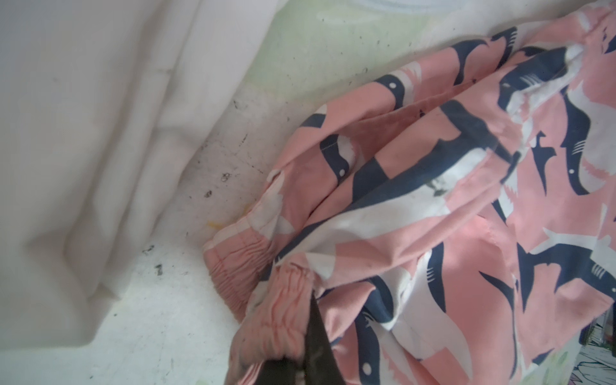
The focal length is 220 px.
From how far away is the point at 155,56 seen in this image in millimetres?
74

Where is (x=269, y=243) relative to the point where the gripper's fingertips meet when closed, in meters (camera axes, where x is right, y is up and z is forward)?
(-0.014, 0.024, 0.013)

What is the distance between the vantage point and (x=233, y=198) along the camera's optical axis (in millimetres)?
115

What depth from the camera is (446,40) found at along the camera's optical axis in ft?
0.518

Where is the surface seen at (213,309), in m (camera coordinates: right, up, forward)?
(-0.049, -0.064, 0.120)

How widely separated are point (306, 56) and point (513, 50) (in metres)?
0.165

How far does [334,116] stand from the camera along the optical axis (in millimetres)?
114

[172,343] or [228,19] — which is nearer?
[228,19]

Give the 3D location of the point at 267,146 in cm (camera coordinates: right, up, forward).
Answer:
(-1.8, 2.0, 11.8)

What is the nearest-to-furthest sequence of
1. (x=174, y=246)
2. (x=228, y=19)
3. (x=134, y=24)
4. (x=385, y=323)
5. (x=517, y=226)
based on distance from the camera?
1. (x=134, y=24)
2. (x=228, y=19)
3. (x=174, y=246)
4. (x=385, y=323)
5. (x=517, y=226)

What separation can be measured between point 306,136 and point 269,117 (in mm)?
23

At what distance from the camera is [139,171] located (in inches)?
3.27

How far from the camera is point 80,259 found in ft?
0.251

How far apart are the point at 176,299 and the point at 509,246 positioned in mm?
248

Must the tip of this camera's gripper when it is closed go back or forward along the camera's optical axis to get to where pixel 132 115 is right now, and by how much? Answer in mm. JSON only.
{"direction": "back", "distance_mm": 20}

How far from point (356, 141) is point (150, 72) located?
0.337ft

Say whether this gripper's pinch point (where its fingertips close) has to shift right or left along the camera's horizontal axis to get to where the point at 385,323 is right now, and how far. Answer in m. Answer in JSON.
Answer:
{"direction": "right", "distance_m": 0.053}

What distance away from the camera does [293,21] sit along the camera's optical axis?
11.3 cm

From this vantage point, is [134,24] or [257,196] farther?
[257,196]

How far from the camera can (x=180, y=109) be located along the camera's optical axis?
3.41 inches

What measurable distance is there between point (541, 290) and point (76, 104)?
1.098 ft

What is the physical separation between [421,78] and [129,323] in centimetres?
20.7

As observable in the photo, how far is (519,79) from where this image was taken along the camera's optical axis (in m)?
0.122

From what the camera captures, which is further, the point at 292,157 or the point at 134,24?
the point at 292,157

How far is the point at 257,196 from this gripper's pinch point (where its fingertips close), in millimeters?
57

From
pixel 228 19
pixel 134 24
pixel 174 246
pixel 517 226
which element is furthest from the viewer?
pixel 517 226

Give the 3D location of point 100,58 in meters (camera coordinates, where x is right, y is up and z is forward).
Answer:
(-0.058, 0.035, 0.063)
